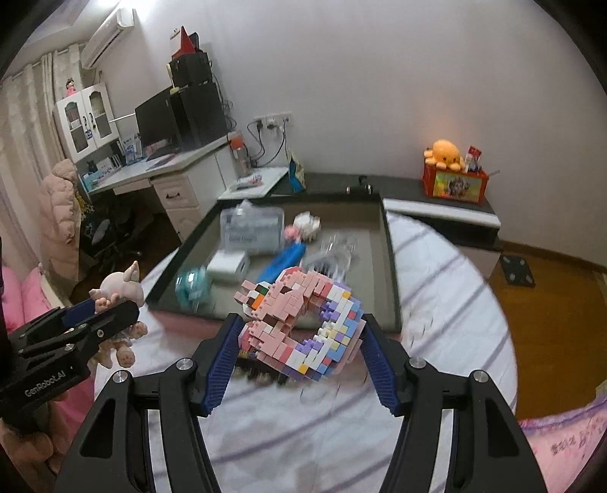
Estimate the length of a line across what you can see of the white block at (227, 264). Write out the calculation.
Actual size ≈ 4.4 cm
Edges: (226, 283), (229, 252)
Size in pixels = √((229 − 226)² + (283 − 252)²) = 31 px
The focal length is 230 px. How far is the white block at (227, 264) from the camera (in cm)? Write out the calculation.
Depth = focal length × actual size ÷ size in pixels = 230 × 4.4 ÷ 31 = 32.6 cm
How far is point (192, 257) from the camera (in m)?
0.325
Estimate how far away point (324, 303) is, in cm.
10.8
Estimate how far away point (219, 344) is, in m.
0.084
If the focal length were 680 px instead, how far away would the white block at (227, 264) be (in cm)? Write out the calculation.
Depth = focal length × actual size ÷ size in pixels = 680 × 4.4 ÷ 31 = 96.5 cm
